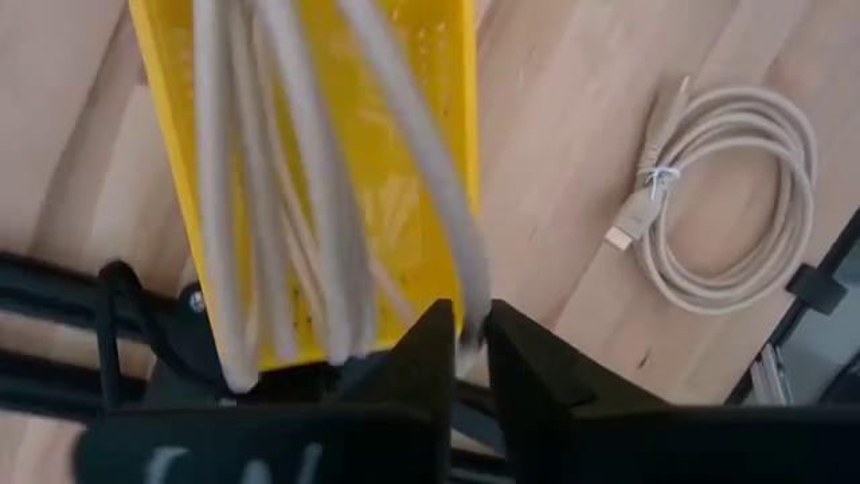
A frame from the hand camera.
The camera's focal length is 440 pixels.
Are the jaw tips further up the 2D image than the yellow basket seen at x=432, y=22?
No.
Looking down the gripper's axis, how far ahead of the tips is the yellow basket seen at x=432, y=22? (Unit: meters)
Roughly 0.114 meters.
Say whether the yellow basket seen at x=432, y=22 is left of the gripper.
Yes.
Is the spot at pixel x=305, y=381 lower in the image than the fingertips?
Yes.
